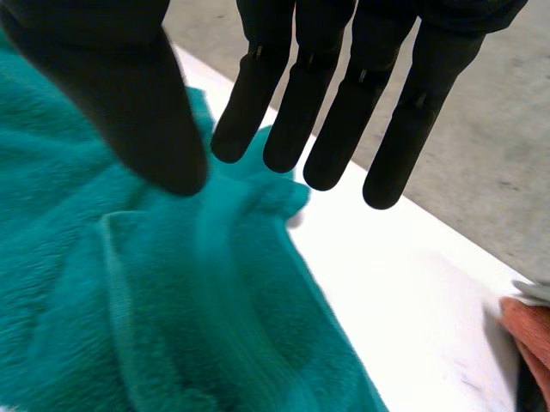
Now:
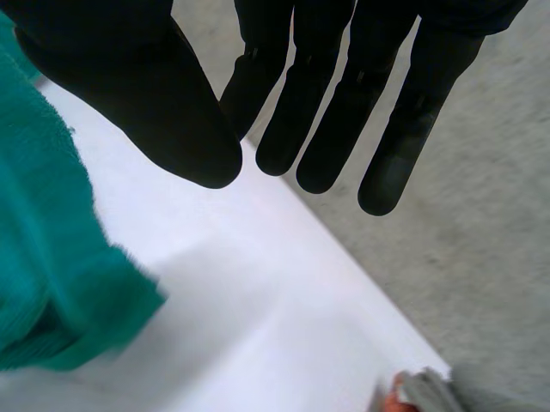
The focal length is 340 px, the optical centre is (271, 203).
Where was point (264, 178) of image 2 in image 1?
hidden
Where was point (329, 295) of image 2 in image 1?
[405, 234]
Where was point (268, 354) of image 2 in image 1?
[366, 285]
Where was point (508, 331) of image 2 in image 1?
out of view
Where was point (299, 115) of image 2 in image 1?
moved
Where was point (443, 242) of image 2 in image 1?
[511, 161]
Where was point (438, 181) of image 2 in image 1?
[492, 97]
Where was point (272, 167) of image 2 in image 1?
moved
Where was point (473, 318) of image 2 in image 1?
out of view
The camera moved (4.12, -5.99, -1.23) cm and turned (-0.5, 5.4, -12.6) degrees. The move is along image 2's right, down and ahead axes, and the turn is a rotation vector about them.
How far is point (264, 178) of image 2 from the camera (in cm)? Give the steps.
Match in image 1: hidden, so can't triangulate
Depth ≈ 62.7 cm
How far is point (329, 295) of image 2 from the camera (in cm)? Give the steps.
Match in image 1: (405, 234)
Lens distortion: small
With the camera's turn undone = (405, 234) rotated by (0.5, -5.4, 12.6) degrees = (360, 254)
Parallax in y = 254 − 295 = -41 px
Pixels from centre = 254 − 203 = 51 px
Depth = (focal length × move down − pixels from centre × move ahead) / parallax = (340 × (-5.99) − 51 × (-1.23)) / (-41) = (-2036.6 − (-62.73)) / (-41) = -1973.87 / (-41) = 48.1 cm
